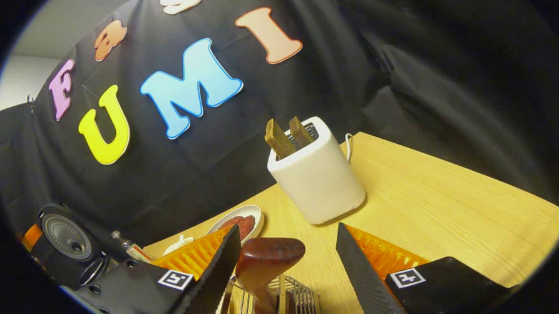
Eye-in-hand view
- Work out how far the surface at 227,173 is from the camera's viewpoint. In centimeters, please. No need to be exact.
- 73 centimeters
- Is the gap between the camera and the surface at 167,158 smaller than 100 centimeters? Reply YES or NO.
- YES
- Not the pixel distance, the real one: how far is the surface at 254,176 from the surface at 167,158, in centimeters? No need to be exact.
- 35 centimeters
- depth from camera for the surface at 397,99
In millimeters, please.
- 626 millimeters
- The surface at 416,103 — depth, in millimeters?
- 545 millimeters
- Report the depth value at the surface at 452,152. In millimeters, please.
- 497 millimeters
